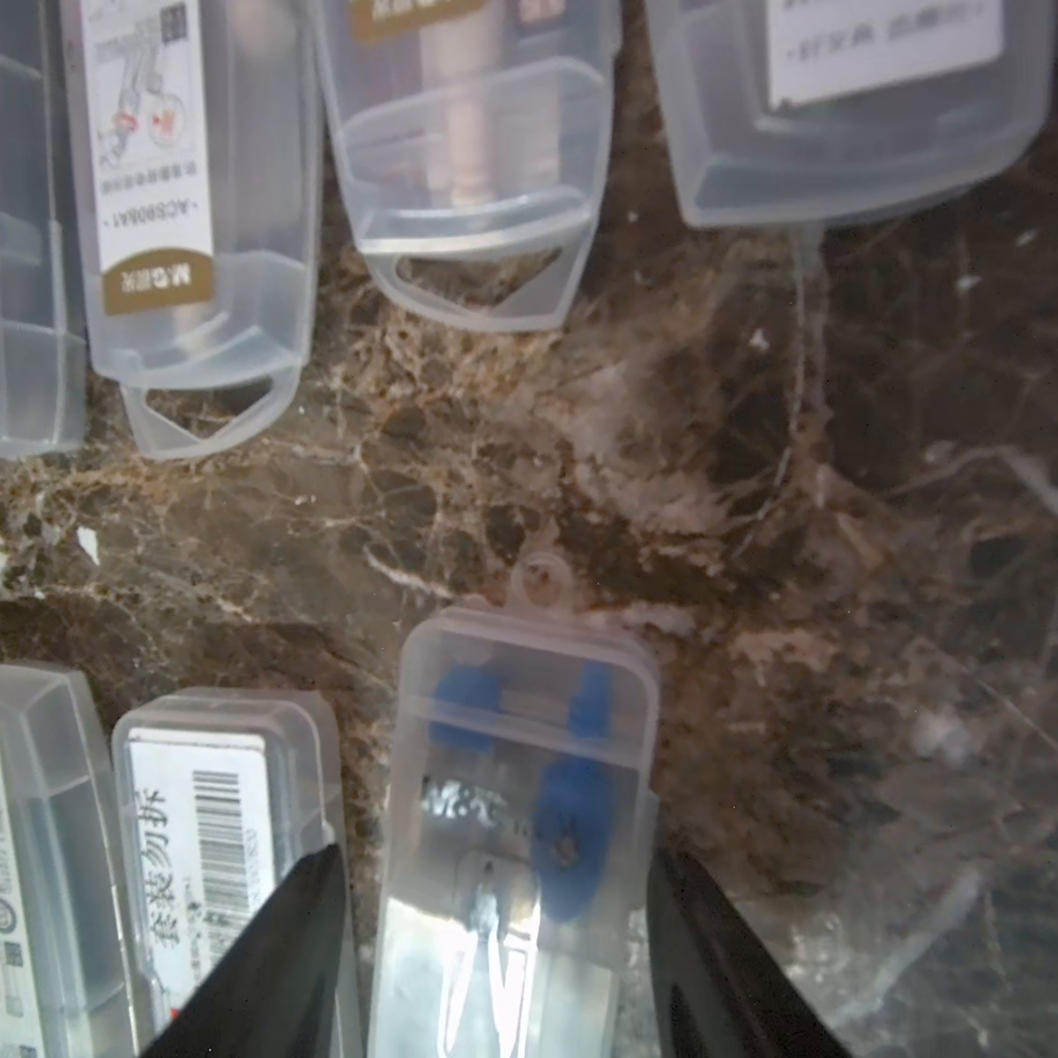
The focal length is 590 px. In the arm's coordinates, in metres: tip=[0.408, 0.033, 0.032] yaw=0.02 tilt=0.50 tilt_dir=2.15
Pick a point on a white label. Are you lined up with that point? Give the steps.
White label: pixel (840, 46)
Where the gripper would land: (496, 874)
Error right in the image ~ 0.045 m
Error up in the image ~ 0.107 m
Image right, in the arm's axes = (cos(yaw), sin(yaw)) = (cos(0.02), sin(0.02)) = (1.000, 0.020)
Image up, in the arm's axes = (-sin(yaw), cos(yaw)) = (-0.020, 1.000)
Move = error right * image right + error up * image up = 0.045 * (1.000, 0.020) + 0.107 * (-0.020, 1.000) = (0.043, 0.108) m
Goal = tip + move = (0.408, 0.033) + (0.043, 0.108) = (0.451, 0.141) m
Length of the move = sqrt(0.043**2 + 0.108**2) = 0.116 m
Lined up (within 0.02 m)? 0.116 >= 0.02, so no
